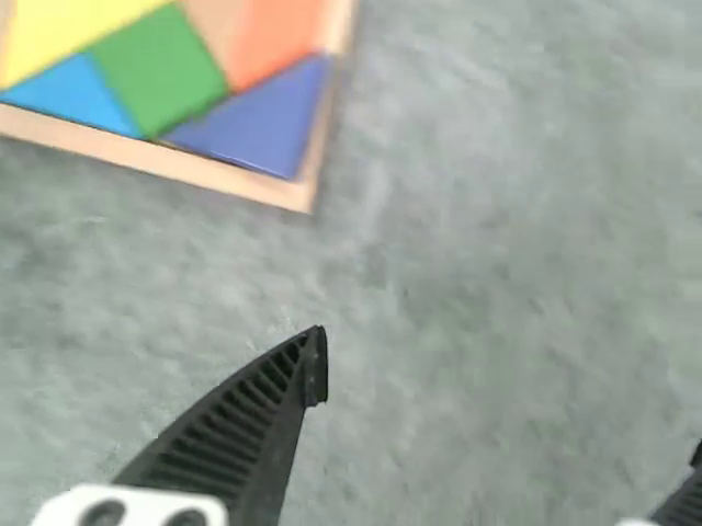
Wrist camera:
Along the viewing direction, how far away is point (143,203)? No need to be exact. Say it as you would aloud.
Eighteen centimetres
is point (71,107) behind point (613,489) depth-wise
(Y/N)
N
Could you estimate how far point (525,194) is from the camera? No need to be exact. Say it as you would aloud.
Twenty centimetres
